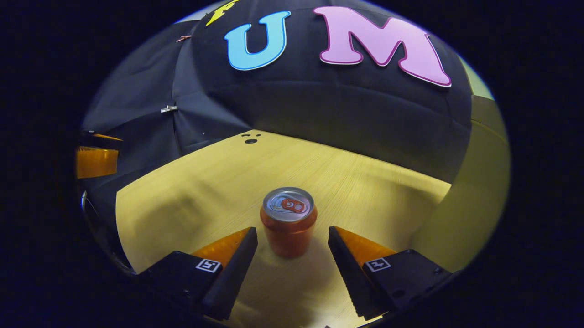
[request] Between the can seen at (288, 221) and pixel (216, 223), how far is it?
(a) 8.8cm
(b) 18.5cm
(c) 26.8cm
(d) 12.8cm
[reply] (b) 18.5cm
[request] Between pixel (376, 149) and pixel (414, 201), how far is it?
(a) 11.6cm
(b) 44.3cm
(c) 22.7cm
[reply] (c) 22.7cm
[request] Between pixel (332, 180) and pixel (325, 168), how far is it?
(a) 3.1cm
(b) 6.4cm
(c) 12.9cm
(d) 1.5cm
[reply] (b) 6.4cm
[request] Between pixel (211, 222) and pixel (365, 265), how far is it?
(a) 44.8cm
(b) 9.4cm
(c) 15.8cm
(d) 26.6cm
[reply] (d) 26.6cm
